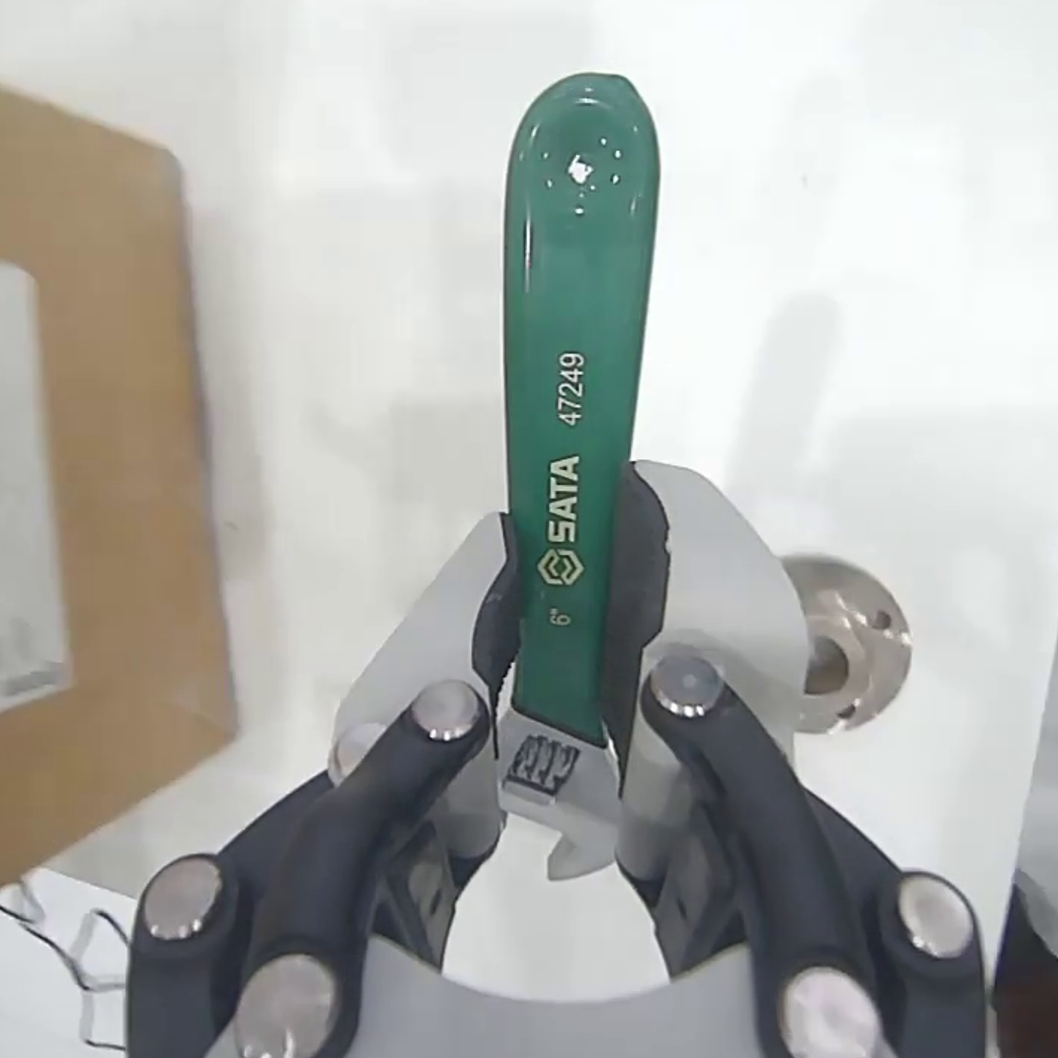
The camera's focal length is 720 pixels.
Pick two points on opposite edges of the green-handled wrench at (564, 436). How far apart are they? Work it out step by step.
True span ≈ 12.9 cm
Edge pixels: (537, 816), (590, 75)
Span in pixels = √((590 - 537)² + (816 - 75)²) = 743 px
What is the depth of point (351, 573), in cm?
27.2
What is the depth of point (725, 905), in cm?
7.2
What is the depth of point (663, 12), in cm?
20.9
